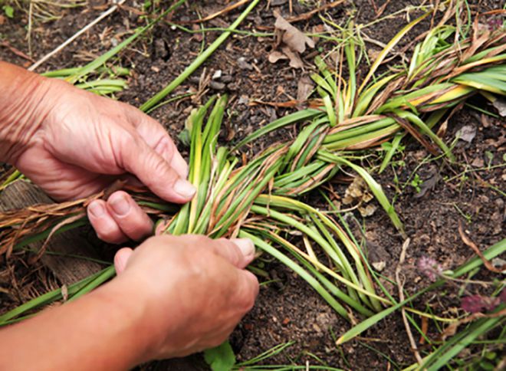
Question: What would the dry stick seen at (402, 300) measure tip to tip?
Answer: 11.0 cm

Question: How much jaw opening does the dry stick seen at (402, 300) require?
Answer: 0.4 cm

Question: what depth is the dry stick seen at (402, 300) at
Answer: 64.7 cm

